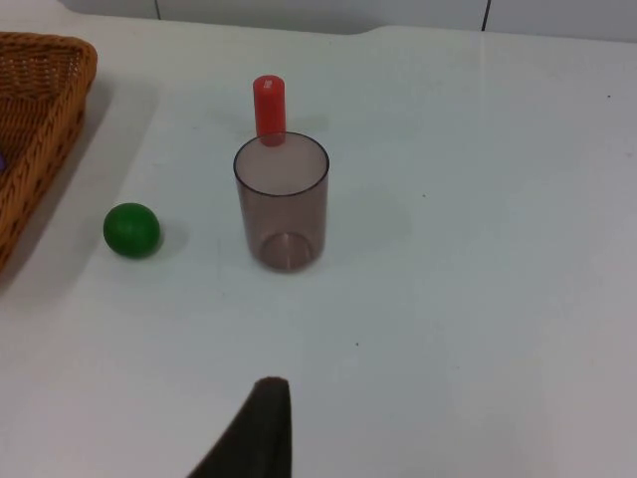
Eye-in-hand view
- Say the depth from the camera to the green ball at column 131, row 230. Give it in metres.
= 0.479
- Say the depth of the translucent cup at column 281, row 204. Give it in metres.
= 0.417
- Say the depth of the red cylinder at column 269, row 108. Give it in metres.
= 0.562
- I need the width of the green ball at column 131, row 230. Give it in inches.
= 1.7
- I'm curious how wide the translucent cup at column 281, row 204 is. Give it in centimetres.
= 6.3
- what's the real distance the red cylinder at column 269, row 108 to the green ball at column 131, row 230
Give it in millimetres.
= 176
